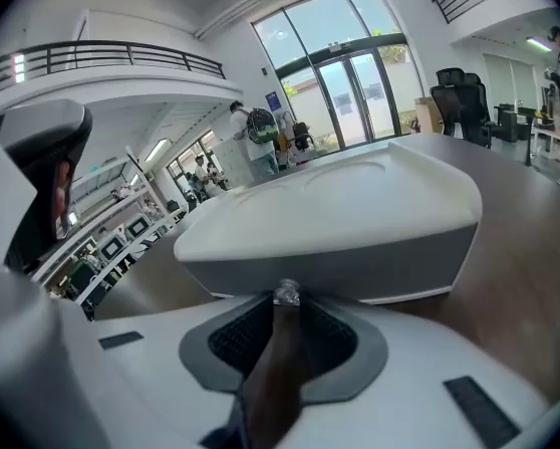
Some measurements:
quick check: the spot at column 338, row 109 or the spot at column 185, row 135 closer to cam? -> The spot at column 338, row 109
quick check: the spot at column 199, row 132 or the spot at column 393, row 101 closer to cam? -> The spot at column 393, row 101
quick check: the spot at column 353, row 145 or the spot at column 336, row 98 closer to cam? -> The spot at column 336, row 98
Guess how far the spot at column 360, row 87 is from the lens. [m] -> 2.66 m
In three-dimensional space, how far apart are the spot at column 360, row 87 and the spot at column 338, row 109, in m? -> 0.84 m
